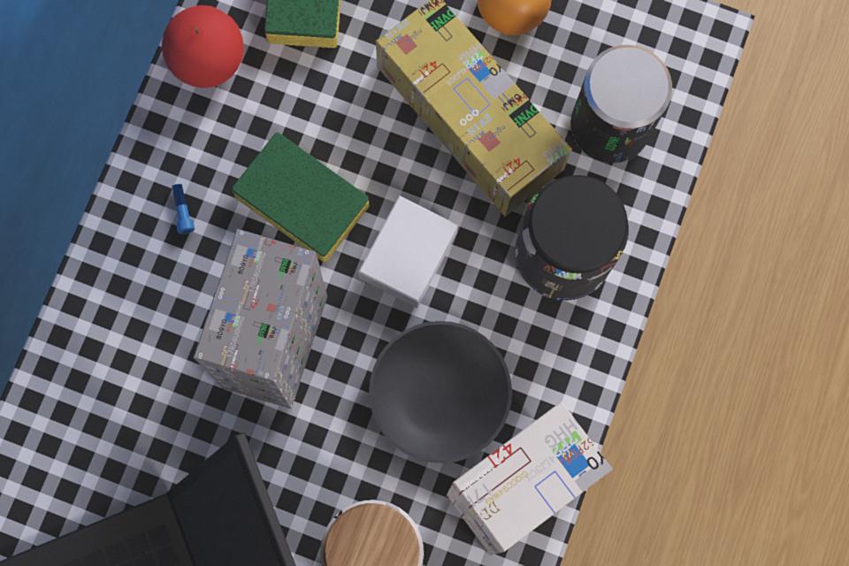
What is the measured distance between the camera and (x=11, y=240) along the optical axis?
5.207 feet

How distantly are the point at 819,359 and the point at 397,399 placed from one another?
0.904 meters

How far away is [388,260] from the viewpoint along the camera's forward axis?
1233mm

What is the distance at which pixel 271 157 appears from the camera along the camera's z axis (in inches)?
49.39

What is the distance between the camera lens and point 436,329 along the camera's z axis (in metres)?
1.232

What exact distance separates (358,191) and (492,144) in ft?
0.413

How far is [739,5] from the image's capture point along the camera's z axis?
204.5 centimetres

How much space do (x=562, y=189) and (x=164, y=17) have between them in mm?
851

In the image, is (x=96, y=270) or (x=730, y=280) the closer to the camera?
(x=96, y=270)

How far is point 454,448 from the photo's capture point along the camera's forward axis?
3.994 feet

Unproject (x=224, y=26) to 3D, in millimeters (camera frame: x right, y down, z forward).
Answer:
(-176, -226, 1245)

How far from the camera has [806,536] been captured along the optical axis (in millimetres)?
1889

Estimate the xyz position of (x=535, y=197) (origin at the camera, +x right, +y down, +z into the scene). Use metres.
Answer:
(0.093, -0.071, 1.180)

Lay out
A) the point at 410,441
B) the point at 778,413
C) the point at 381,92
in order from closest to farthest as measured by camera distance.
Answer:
the point at 410,441, the point at 381,92, the point at 778,413

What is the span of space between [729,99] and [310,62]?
0.895 meters

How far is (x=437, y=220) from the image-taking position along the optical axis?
1.241 m

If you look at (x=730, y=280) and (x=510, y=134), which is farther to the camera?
(x=730, y=280)
